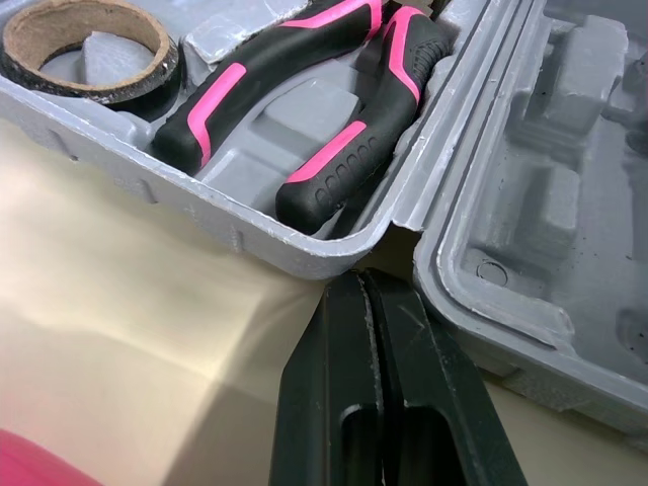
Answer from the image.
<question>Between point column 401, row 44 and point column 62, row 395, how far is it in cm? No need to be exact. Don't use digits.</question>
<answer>Twelve centimetres</answer>
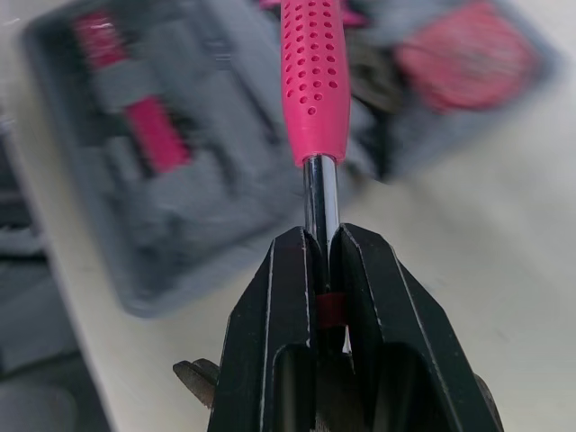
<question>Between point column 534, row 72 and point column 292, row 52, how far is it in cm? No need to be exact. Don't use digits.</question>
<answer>Thirteen centimetres</answer>
